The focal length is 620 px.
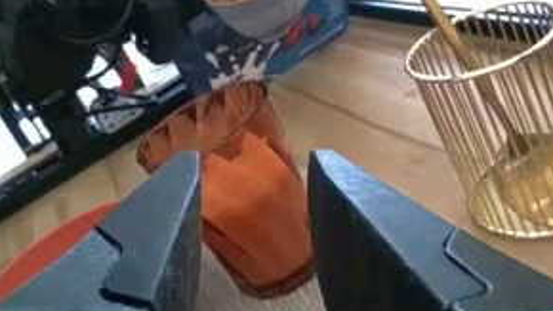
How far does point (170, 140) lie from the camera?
1.317ft

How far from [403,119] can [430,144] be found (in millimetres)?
57

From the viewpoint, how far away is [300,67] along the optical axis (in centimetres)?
76.8

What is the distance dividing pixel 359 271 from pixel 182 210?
0.97 inches

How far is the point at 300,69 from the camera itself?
30.04 inches

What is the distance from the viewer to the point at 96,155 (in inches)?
31.02

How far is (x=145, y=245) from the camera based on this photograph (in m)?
0.070

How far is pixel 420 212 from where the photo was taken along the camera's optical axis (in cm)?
8.3

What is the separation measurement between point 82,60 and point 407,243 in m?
0.466

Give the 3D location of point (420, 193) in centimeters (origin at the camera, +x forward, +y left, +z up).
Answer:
(46.4, -10.1, -2.6)

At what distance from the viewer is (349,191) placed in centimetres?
9.0

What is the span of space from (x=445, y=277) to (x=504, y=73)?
0.936 feet

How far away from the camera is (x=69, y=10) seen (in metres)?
0.474

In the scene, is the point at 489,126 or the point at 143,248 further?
the point at 489,126

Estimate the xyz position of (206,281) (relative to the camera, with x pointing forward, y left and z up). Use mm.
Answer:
(469, 53, -92)

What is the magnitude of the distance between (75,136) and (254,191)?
45.9 centimetres

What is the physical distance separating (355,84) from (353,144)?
0.116 m

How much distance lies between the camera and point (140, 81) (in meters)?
0.826

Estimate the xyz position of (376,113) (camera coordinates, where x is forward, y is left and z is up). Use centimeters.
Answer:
(59.6, -9.2, 4.1)
